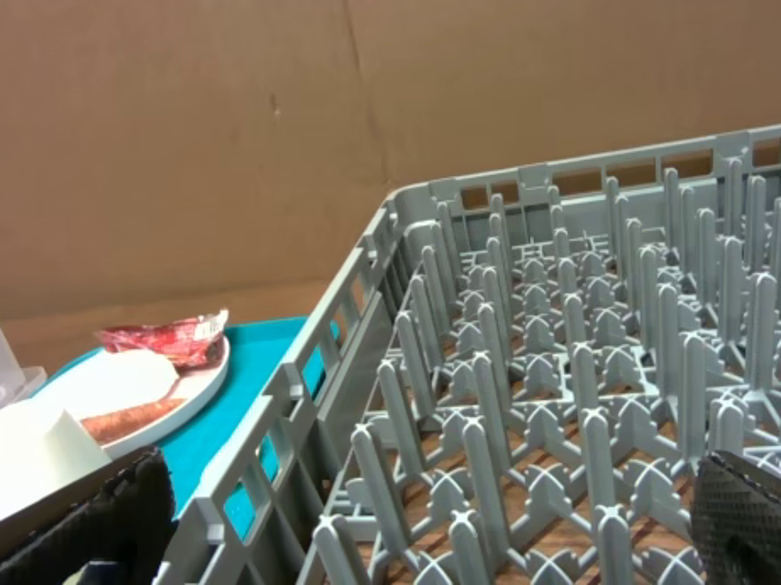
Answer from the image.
Q: How far must you still advance to be level with the grey dish rack at x=602, y=314? Tell me briefly.
A: The grey dish rack at x=602, y=314 is 12 inches ahead.
Q: Camera view: the grey dish rack at x=602, y=314 left or right of the gripper? Tell me briefly.
A: Right!
